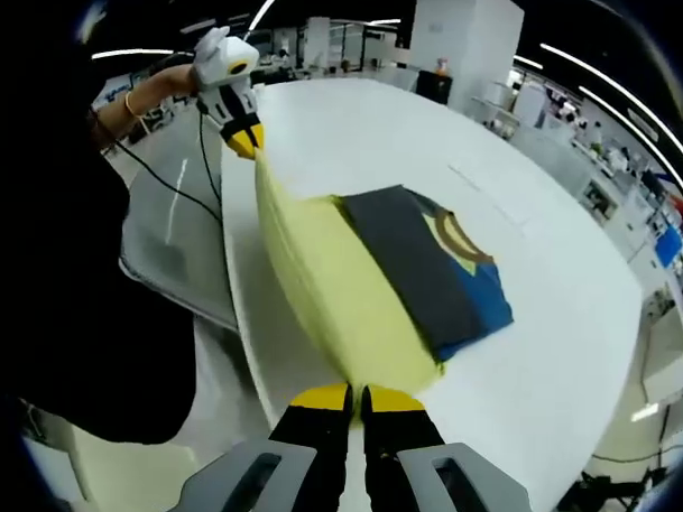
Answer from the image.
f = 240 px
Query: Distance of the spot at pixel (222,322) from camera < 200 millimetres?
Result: no
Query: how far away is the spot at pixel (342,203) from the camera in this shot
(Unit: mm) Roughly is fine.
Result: 422 millimetres
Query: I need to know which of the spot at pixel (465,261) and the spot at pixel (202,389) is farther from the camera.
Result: the spot at pixel (465,261)
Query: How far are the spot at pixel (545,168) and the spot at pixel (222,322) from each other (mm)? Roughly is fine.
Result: 1285 millimetres
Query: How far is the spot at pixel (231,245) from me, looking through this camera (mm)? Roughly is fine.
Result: 364 millimetres
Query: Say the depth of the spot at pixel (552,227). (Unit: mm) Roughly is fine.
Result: 449 millimetres
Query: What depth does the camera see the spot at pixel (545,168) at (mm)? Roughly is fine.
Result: 740 millimetres
